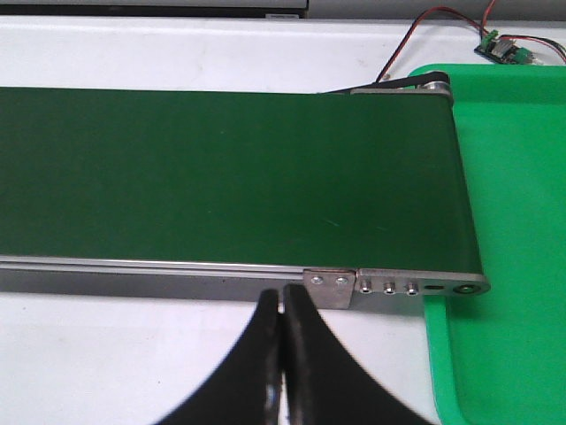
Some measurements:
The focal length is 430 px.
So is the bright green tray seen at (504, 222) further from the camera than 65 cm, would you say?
nope

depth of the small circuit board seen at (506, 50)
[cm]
around 45.5 cm

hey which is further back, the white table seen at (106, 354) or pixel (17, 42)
pixel (17, 42)

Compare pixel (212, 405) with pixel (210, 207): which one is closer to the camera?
pixel (212, 405)

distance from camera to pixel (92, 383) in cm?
around 30.7 cm

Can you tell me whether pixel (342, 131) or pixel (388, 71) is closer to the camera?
pixel (342, 131)

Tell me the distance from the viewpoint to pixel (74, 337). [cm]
around 32.4 cm

